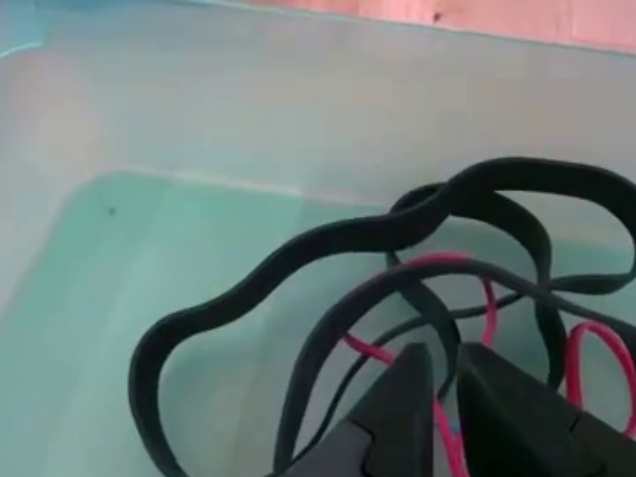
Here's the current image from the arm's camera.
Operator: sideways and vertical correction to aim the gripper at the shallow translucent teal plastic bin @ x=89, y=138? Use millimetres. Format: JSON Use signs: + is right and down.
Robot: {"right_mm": -107, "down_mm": -29}
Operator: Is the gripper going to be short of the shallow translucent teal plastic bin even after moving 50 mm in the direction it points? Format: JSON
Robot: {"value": true}
